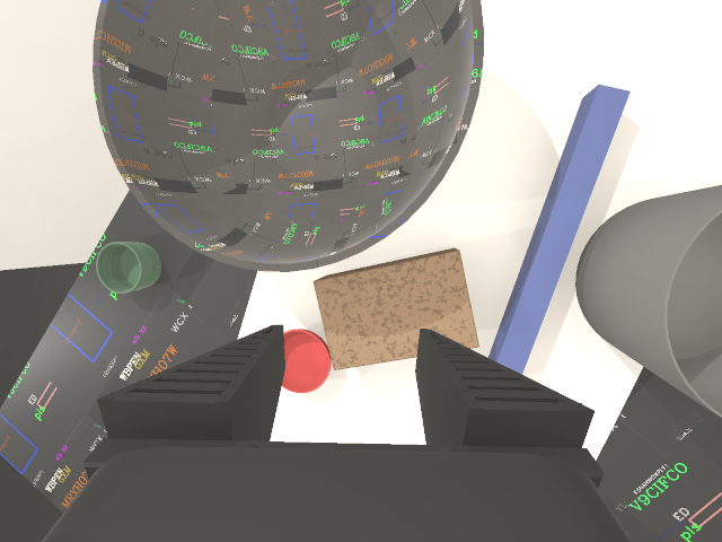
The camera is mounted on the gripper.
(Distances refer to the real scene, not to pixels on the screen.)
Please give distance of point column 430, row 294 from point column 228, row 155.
18 cm
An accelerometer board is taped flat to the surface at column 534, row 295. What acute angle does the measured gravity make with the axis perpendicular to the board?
0°
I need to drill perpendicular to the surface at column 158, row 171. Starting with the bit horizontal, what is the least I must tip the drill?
11°
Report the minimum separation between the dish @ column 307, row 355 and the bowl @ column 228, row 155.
7 cm
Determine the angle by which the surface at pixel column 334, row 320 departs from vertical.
90°
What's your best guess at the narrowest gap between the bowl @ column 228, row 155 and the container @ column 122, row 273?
9 cm
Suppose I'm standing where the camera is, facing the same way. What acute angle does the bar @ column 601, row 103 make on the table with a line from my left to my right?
74°
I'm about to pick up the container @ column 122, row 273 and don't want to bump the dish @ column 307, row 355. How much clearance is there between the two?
12 cm
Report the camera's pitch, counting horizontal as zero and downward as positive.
79°
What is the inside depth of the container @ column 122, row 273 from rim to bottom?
2 cm
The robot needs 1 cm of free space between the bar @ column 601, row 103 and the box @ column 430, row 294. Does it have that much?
yep
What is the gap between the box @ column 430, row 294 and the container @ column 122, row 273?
15 cm
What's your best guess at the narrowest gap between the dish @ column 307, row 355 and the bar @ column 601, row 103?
12 cm
